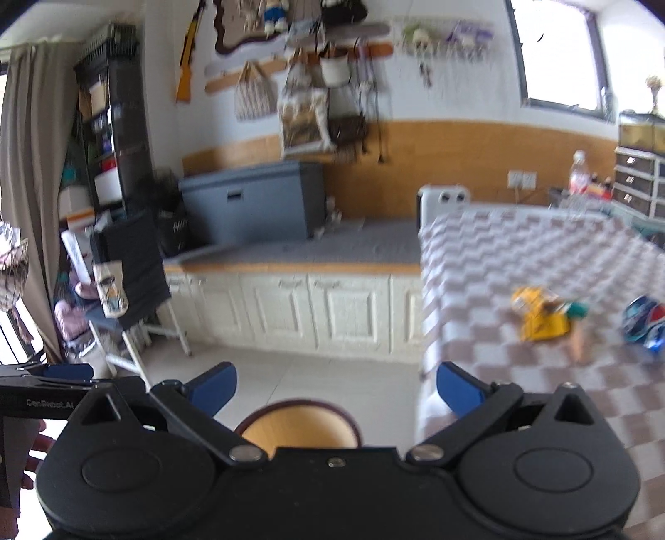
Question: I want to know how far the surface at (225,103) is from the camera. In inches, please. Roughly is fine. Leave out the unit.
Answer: 61

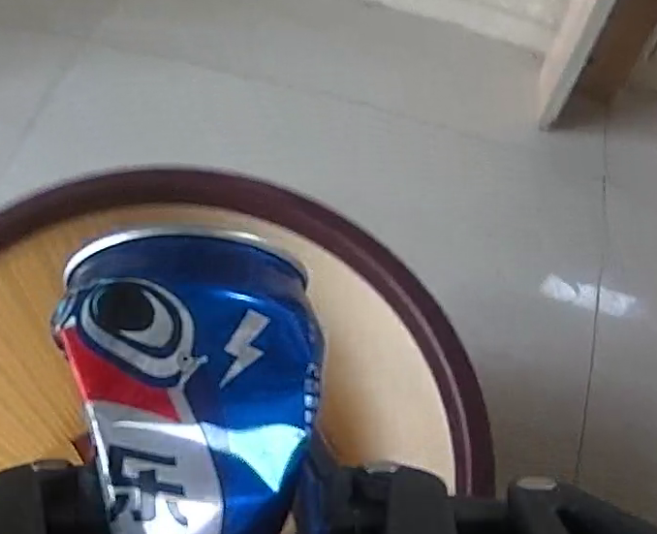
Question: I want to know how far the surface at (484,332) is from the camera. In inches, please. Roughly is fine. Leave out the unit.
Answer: 33

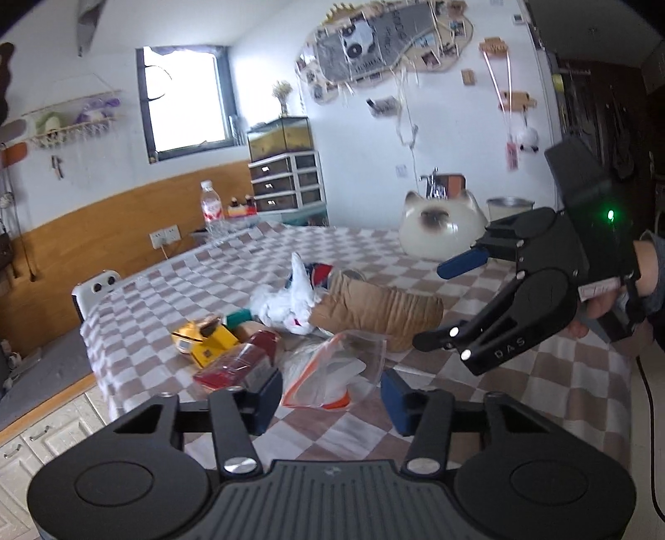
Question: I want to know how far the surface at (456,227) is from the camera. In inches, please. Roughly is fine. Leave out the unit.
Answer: 19

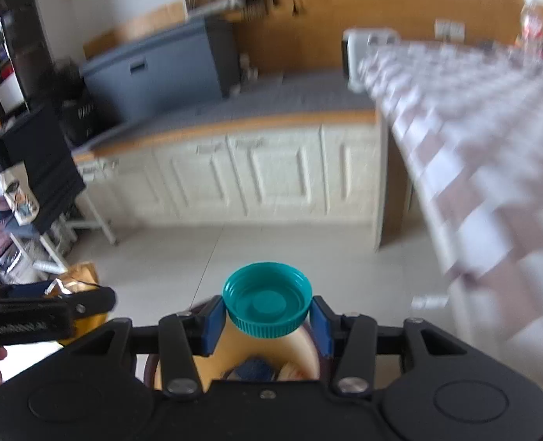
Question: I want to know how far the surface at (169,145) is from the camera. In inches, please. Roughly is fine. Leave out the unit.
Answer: 43

